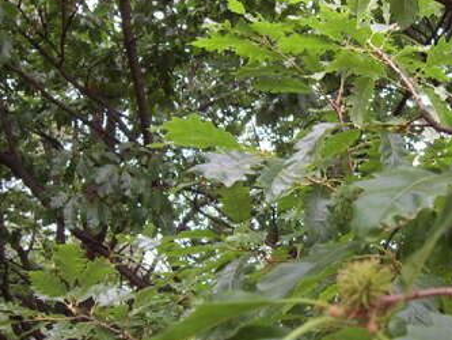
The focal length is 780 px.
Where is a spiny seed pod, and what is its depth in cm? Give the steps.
Pixel: (364, 283)
Opposite edges: (340, 294), (391, 271)
Size in pixels = sqrt((391 - 340)**2 + (294 - 271)**2) = 56 px
Real size ~ 2.6 cm
Depth = focal length * real size / size in pixels = 780 * 2.6 / 56 = 36.2 cm
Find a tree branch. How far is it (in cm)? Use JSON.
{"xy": [447, 293], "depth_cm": 33.9}
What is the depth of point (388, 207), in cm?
38.0
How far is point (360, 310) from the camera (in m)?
0.35
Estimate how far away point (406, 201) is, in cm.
38.6
